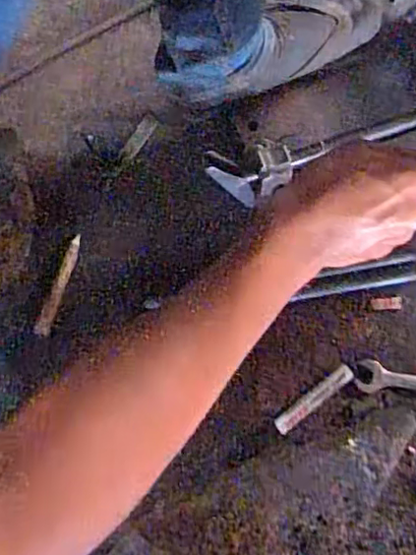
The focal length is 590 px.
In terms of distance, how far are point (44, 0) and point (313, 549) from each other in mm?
720

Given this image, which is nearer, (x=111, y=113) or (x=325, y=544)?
(x=325, y=544)

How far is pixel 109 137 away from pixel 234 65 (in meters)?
0.233

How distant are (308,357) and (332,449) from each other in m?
0.095

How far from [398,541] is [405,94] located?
17.28 inches

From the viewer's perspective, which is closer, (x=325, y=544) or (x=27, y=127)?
(x=325, y=544)

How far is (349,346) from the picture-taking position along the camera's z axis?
2.249 feet

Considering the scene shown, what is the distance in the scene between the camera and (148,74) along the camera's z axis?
28.71 inches

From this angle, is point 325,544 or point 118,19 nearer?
point 325,544

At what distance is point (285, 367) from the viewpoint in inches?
27.13

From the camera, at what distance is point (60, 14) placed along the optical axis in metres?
0.745

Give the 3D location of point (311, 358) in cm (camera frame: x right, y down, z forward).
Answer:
(11.4, 8.4, 68.7)

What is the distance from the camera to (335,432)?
2.144 feet

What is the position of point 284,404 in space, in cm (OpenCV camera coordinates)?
(8.2, 13.0, 67.4)

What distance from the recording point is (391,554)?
2.043 feet

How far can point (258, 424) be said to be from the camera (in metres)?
0.668

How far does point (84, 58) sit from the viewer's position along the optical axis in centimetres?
73.2

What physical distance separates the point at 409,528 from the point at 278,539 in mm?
125

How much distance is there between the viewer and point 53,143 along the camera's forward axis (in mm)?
714

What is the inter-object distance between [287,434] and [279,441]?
0.44 inches

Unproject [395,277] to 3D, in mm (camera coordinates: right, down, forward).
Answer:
(213, -4, 685)
